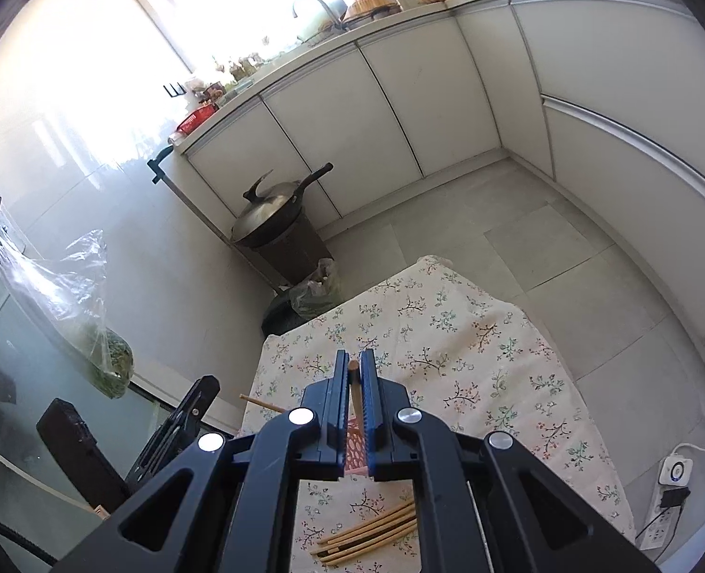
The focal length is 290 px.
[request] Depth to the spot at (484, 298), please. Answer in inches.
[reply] About 19.5 inches.
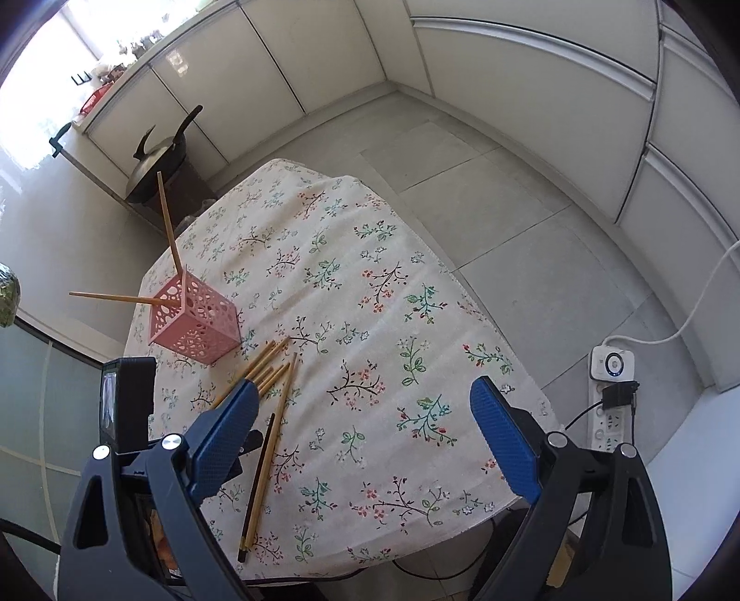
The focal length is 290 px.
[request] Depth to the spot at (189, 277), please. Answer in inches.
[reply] About 11.3 inches.
